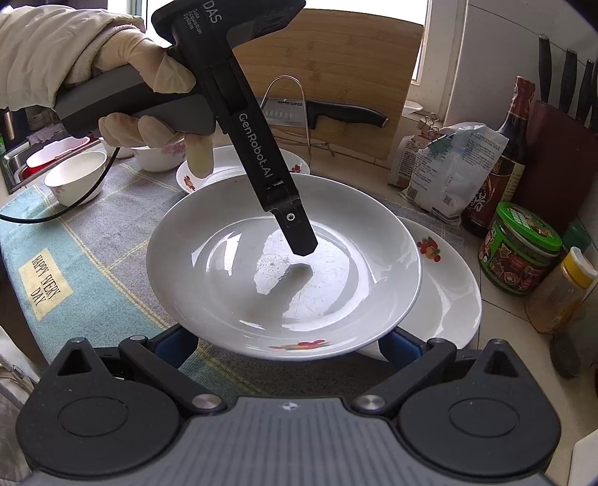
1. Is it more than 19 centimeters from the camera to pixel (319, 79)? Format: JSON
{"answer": true}
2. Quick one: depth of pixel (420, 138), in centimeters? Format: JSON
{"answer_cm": 38.6}
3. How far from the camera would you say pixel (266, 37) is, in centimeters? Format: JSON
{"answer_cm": 40.5}
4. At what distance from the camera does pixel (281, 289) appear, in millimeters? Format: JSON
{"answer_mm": 156}
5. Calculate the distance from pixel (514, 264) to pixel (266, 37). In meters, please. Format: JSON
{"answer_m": 0.544}
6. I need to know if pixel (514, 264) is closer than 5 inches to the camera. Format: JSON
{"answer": false}
